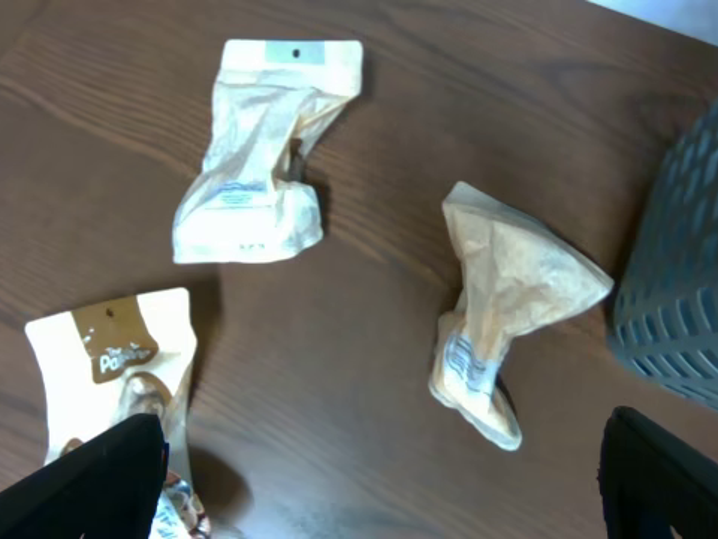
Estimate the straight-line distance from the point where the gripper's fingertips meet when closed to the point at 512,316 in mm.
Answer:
300

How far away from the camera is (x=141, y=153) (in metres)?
0.464

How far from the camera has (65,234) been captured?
441mm

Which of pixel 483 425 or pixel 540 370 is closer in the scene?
pixel 483 425

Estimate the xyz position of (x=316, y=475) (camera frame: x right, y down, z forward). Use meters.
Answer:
(-0.034, 0.164, 0.386)

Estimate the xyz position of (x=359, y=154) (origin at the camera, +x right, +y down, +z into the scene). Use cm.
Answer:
(0.1, -10.9, 46.3)

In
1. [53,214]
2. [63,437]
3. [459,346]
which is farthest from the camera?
[53,214]

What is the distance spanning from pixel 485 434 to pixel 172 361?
246mm

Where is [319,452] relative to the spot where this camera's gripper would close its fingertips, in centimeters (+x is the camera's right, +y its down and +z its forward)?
(-3.0, 11.4, 29.5)

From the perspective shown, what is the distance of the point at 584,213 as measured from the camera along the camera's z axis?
0.447m

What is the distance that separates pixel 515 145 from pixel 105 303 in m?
0.392

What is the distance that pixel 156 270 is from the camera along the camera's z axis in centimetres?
43.2

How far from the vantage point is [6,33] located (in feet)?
1.648

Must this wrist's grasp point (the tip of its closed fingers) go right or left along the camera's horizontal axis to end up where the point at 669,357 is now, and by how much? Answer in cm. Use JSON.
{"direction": "right", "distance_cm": 20.5}

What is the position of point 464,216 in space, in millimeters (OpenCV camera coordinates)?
(87, -44, 405)

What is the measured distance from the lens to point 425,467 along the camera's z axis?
388mm

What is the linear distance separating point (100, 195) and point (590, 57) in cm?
50.1

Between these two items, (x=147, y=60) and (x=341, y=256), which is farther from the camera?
(x=147, y=60)

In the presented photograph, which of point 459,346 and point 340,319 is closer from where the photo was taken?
point 459,346

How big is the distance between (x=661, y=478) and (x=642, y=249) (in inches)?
14.57

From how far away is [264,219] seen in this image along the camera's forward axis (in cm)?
39.0

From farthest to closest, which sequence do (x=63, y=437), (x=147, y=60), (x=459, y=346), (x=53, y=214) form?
(x=147, y=60) → (x=53, y=214) → (x=63, y=437) → (x=459, y=346)

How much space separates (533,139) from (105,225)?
0.411 meters

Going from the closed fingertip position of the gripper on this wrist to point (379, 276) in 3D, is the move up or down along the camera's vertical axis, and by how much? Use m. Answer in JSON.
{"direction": "up", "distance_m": 0.028}

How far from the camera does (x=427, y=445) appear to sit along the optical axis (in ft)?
1.287

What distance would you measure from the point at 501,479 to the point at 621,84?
394mm

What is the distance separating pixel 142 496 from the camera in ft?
0.285
